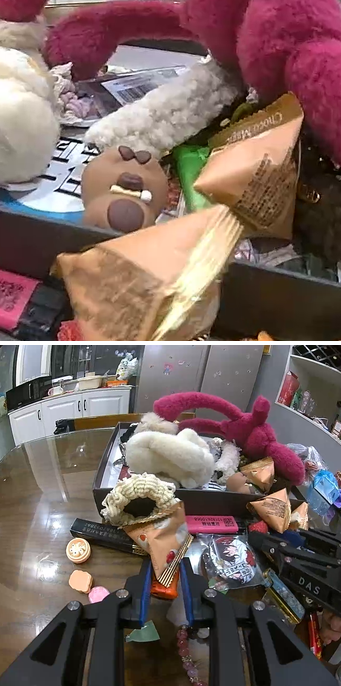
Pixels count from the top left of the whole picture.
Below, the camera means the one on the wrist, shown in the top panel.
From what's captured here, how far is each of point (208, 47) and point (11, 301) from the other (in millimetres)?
159

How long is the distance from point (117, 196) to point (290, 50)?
93mm

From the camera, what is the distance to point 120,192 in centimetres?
13.3

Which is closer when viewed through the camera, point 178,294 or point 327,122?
point 178,294

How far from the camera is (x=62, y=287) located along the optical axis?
129mm

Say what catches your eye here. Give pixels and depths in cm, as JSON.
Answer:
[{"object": "magenta plush", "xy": [311, 43], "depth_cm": 13.8}]

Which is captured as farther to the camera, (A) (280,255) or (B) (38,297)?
(A) (280,255)

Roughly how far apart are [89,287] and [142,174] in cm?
5.6

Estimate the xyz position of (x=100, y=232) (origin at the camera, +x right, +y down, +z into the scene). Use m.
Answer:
(-0.021, 0.019, 0.110)

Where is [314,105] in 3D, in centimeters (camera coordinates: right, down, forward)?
(5.5, -2.6, 13.4)

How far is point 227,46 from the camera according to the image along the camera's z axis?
0.601ft

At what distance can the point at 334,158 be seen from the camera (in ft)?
0.445

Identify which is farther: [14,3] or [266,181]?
[14,3]

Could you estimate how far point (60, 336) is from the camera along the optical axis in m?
0.106

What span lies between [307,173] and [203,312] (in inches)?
3.30

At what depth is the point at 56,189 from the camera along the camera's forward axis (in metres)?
0.173

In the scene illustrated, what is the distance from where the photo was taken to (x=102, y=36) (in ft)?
0.718

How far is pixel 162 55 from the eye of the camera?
280mm
